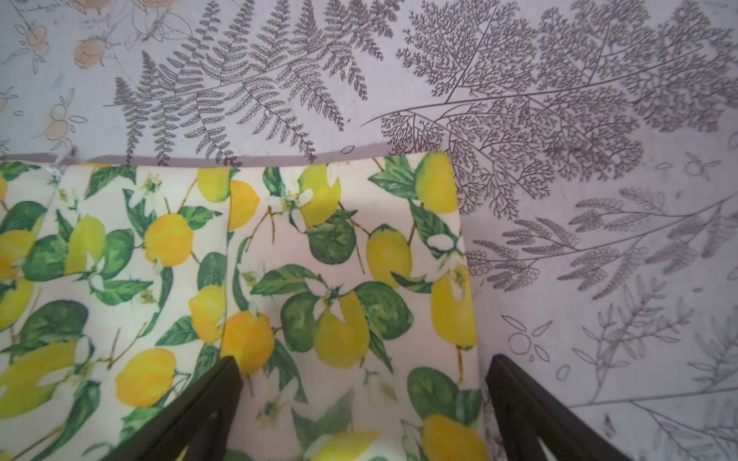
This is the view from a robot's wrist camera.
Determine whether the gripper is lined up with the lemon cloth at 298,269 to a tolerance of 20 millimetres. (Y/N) N.
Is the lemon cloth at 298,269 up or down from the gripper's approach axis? up
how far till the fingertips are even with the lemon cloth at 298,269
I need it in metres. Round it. 0.02
